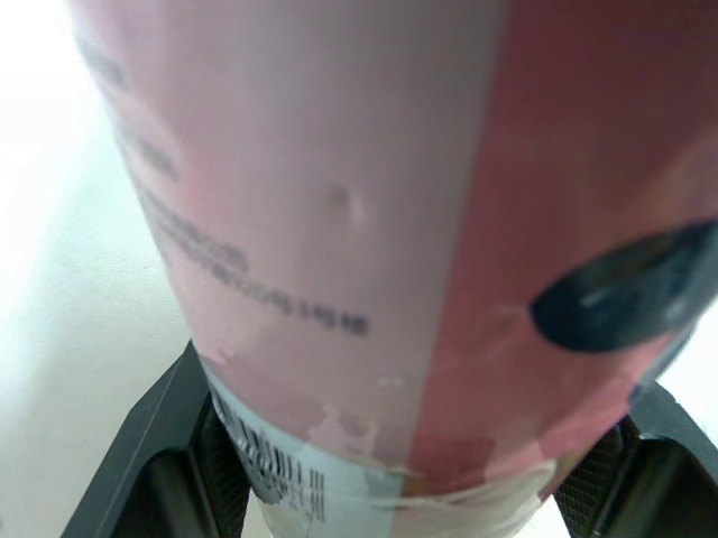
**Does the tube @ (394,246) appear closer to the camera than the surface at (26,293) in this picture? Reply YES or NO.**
YES.

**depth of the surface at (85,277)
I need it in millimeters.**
129 millimeters.

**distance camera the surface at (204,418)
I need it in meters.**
0.063 meters.

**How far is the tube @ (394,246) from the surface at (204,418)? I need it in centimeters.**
4.1 centimeters.

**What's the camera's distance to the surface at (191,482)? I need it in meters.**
0.062 meters.

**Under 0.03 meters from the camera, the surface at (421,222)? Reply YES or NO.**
NO.

